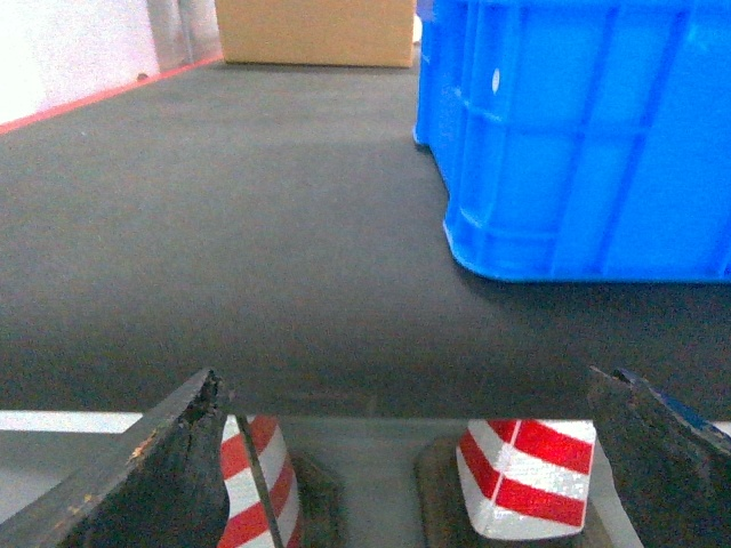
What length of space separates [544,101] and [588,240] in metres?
0.080

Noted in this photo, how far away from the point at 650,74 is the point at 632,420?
0.177 meters

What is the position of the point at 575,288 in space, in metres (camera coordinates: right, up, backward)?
(0.114, -0.002, -0.266)

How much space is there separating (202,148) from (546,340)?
1.388 feet

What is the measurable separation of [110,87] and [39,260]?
67.4 cm

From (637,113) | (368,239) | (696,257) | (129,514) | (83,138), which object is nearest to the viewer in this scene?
(129,514)

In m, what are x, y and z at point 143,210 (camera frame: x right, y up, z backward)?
(-0.180, 0.057, -0.354)

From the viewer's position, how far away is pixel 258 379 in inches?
9.29

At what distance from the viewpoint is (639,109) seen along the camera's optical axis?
0.686ft

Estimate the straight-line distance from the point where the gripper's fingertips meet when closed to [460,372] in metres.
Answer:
0.135

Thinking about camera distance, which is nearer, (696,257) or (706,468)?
(706,468)

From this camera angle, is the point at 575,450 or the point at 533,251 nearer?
the point at 533,251

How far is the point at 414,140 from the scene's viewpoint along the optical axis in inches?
20.99

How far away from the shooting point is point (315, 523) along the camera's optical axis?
87.3 cm

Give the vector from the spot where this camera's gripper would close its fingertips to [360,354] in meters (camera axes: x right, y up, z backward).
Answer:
(-0.017, -0.013, -0.130)

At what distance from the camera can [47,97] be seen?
0.661 meters

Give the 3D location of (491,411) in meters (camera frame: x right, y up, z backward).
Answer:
(0.059, -0.066, -0.238)

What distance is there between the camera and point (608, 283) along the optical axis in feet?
0.886

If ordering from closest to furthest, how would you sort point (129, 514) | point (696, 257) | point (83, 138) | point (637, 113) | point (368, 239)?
point (129, 514), point (637, 113), point (696, 257), point (368, 239), point (83, 138)

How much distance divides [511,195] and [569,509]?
0.748 meters

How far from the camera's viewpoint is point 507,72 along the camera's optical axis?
206 millimetres

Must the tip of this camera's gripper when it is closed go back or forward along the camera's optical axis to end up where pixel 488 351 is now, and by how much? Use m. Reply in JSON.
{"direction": "forward", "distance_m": 0.130}

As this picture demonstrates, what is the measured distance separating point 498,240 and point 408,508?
86.0cm

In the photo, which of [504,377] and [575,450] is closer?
[504,377]

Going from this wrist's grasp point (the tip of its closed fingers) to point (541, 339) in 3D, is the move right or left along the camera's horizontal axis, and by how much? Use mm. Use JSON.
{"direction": "right", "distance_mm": 75}

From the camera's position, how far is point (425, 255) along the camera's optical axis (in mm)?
297

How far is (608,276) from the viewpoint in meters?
0.257
